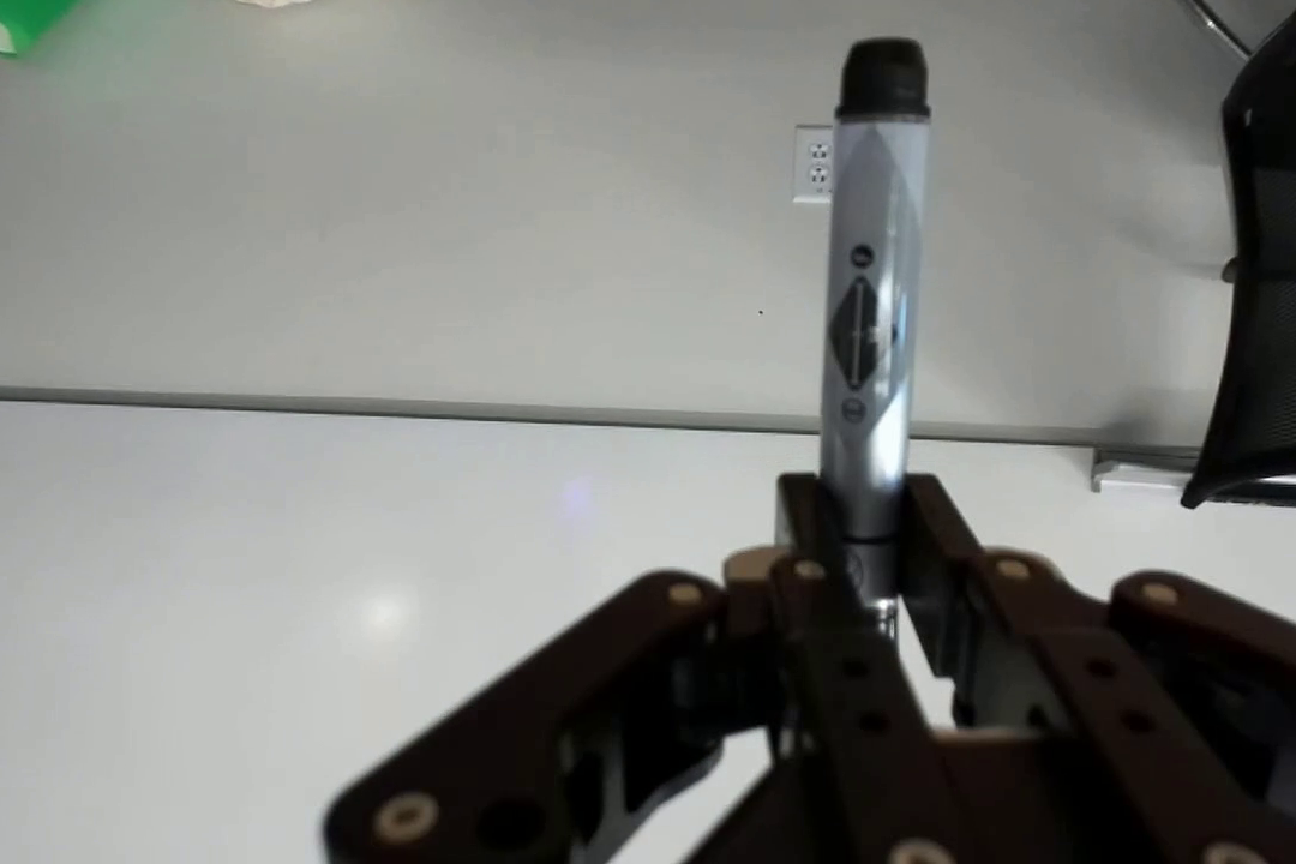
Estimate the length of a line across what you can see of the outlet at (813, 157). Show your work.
Actual span: about 11.0 cm
Endpoints: (813, 126), (813, 203)
Apparent span = 203 - 126 = 77 px
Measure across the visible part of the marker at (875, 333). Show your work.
Actual span: about 1.5 cm
Endpoints: (825, 331), (915, 336)
Apparent span = sqrt((915 - 825)^2 + (336 - 331)^2) = 90 px
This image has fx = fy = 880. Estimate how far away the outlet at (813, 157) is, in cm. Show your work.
Distance = focal length * actual span / apparent span = 880 * 11.0 / 77 = 125.7 cm
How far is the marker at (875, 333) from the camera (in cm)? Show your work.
Distance = focal length * actual span / apparent span = 880 * 1.5 / 90 = 14.7 cm
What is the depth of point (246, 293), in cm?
130.2
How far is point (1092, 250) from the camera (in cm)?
121.4
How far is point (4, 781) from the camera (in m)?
1.25
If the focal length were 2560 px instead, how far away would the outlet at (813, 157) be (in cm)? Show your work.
Distance = focal length * actual span / apparent span = 2560 * 11.0 / 77 = 365.7 cm
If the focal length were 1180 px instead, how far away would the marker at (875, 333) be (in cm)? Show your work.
Distance = focal length * actual span / apparent span = 1180 * 1.5 / 90 = 19.7 cm
